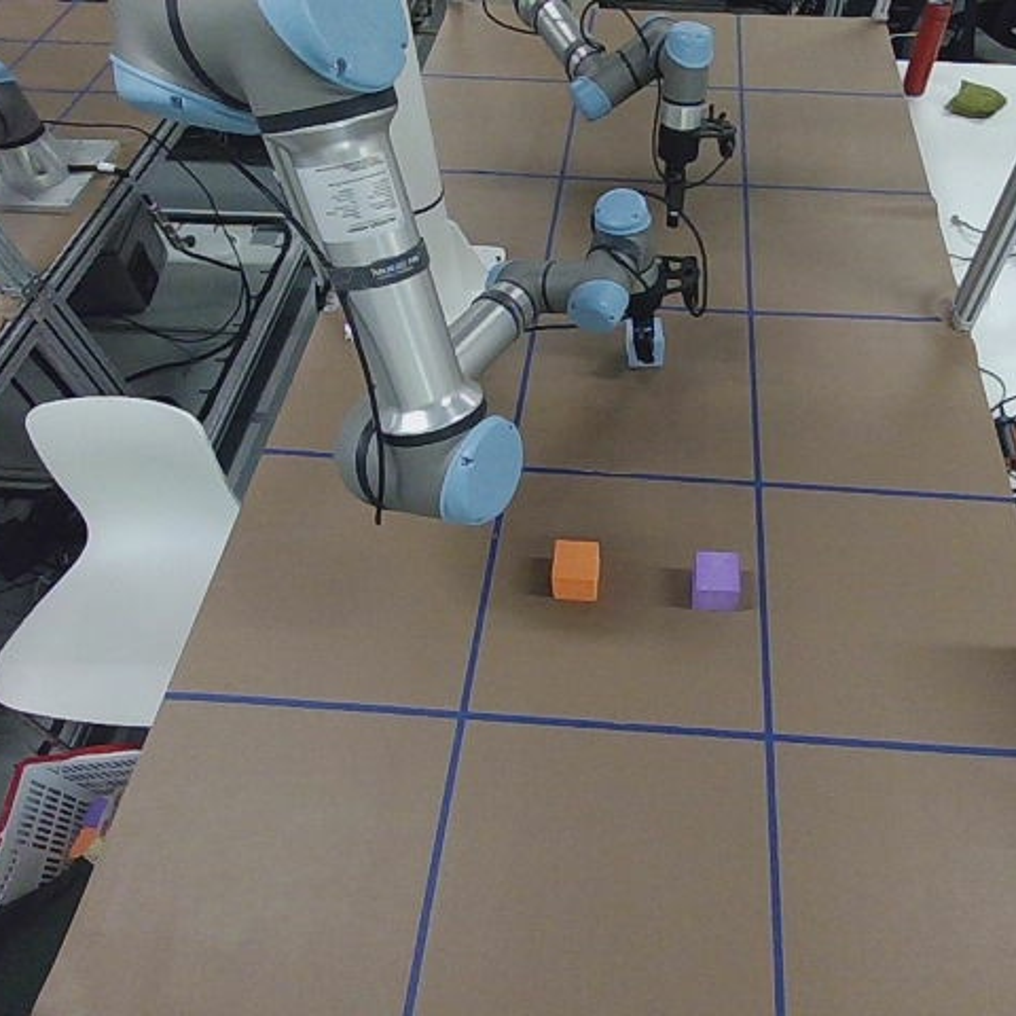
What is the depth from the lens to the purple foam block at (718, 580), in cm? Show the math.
Edges: (718, 549), (718, 610)
Physical size ≈ 8.7 cm
Size in the image = 610 − 549 = 61 px
Focal length ≈ 780 px
Depth = focal length × physical size ÷ size in the image = 780 × 8.7 ÷ 61 = 111.2 cm
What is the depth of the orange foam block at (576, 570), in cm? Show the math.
Edges: (576, 540), (576, 600)
Physical size ≈ 8.6 cm
Size in the image = 600 − 540 = 60 px
Depth = focal length × physical size ÷ size in the image = 780 × 8.6 ÷ 60 = 111.8 cm
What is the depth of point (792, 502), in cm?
121.7
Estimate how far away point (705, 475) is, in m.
1.240
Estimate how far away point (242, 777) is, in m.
0.970
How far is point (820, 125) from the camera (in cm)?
182.8
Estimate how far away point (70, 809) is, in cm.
168.0
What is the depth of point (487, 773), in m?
0.977
